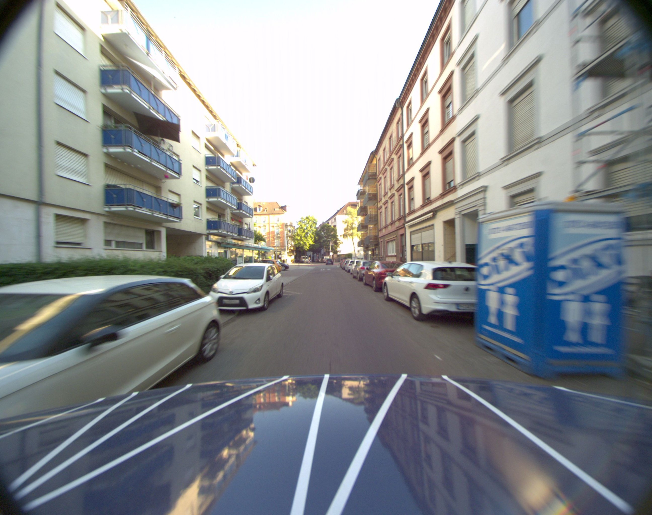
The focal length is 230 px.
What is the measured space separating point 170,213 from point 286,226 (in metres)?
58.5

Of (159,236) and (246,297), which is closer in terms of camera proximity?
(246,297)

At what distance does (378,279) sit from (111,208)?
42.7ft

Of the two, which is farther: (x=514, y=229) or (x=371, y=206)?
(x=371, y=206)

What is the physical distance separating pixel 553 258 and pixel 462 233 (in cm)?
912

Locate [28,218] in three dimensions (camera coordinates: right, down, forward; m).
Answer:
(-10.51, -1.45, 8.05)

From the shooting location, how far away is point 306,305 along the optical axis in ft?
27.3

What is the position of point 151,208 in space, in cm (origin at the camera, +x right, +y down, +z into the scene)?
(-915, -266, 1189)

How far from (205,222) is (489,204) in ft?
64.5

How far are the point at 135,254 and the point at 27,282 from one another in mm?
5936

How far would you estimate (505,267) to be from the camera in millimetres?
3314

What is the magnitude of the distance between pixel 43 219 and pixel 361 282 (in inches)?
585

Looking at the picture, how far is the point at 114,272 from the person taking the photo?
6780 millimetres

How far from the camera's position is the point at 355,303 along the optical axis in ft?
27.7

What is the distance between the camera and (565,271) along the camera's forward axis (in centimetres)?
277

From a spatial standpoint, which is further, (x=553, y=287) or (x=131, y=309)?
(x=553, y=287)

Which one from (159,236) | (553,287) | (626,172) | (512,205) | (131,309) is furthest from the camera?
(159,236)

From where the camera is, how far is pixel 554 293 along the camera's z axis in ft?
9.04

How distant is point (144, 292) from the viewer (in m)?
2.92

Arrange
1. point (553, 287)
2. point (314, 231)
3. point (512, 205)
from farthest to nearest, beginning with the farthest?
point (314, 231) → point (512, 205) → point (553, 287)

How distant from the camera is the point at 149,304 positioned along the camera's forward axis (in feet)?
8.99

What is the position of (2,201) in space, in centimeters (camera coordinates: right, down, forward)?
(-1054, -191, 742)

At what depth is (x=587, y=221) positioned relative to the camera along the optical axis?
2.79m
